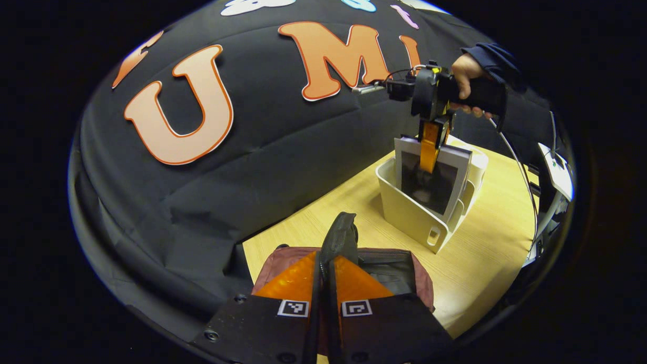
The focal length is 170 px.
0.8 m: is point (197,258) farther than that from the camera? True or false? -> false
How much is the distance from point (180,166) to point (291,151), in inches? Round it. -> Roughly 12 in.
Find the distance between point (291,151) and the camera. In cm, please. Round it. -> The depth is 45 cm.
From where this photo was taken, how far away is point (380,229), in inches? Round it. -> Point (380,229) sits about 19 in away.
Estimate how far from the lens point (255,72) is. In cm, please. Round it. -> The depth is 28 cm.
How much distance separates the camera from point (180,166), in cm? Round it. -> The depth is 31 cm.
